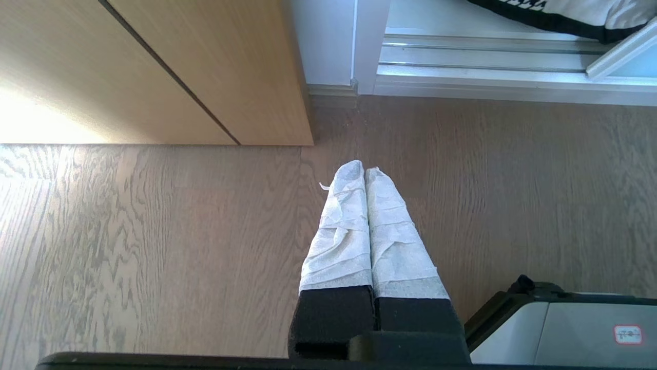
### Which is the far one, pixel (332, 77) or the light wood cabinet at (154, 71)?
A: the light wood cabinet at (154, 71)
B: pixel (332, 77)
B: pixel (332, 77)

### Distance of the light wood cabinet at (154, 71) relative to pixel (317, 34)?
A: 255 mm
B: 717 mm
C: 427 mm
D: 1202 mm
A: 255 mm

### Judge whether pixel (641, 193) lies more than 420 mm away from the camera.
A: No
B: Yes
B: Yes

